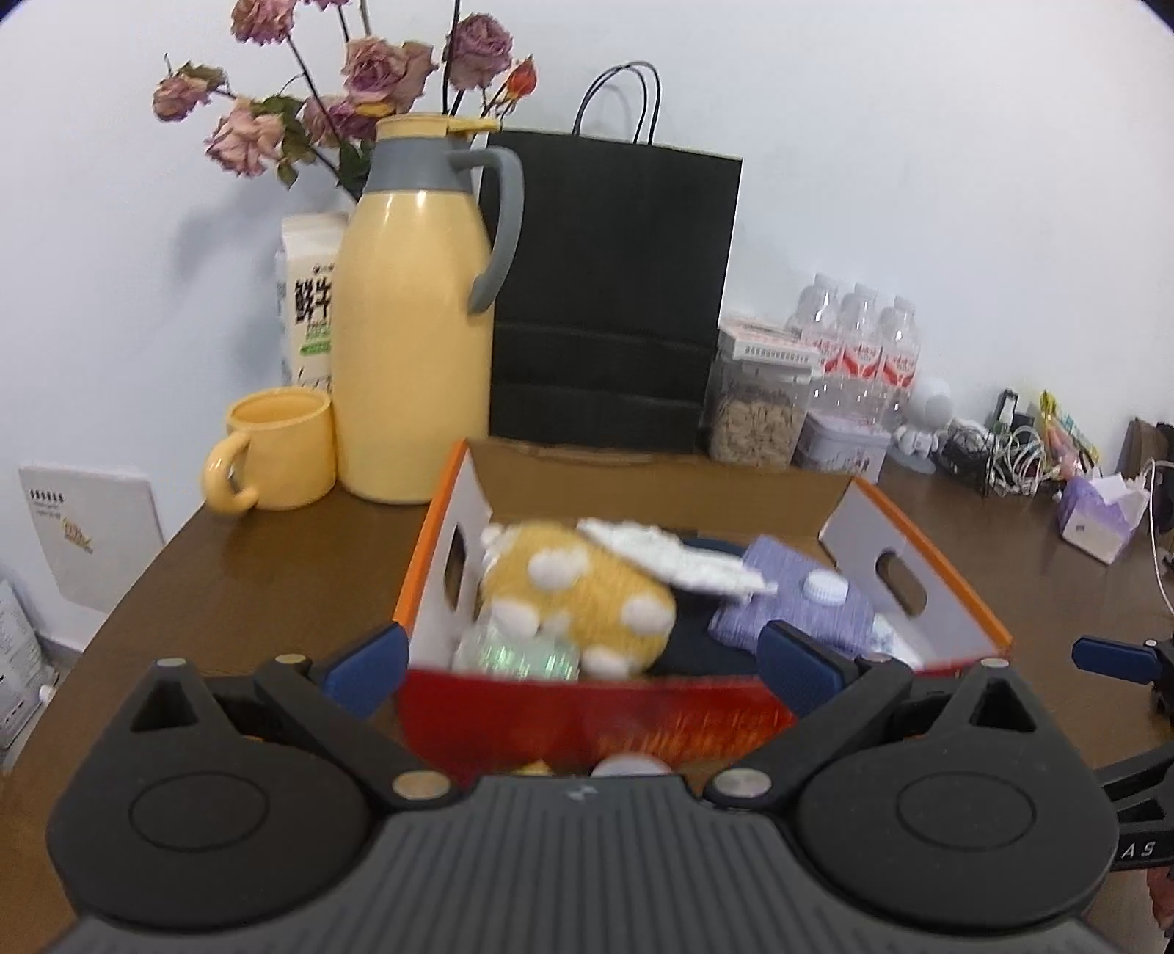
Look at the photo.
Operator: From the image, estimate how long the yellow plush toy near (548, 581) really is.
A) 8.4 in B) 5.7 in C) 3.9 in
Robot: C
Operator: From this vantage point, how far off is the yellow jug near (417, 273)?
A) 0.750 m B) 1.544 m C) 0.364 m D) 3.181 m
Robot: C
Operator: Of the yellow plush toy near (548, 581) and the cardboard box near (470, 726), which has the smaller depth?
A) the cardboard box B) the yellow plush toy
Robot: A
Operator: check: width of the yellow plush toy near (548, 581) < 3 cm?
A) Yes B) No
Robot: B
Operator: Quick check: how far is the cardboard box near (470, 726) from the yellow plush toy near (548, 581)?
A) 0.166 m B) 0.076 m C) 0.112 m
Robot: B
